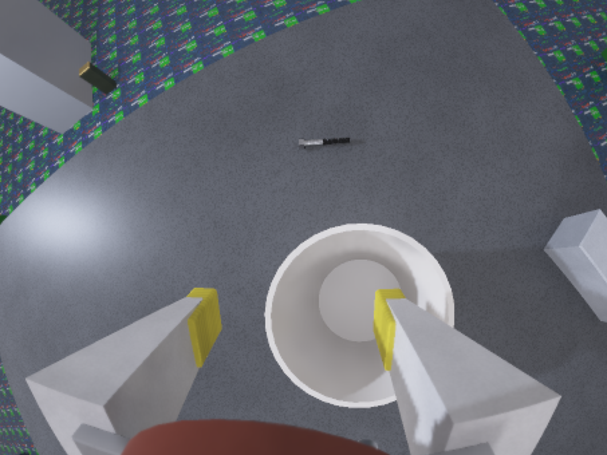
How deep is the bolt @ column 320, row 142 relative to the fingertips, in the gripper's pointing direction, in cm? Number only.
11.6
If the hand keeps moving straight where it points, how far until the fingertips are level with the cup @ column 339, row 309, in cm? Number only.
7.8
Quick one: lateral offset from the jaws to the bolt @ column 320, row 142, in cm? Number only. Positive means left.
-1.1
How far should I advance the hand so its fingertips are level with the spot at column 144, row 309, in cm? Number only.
9.9
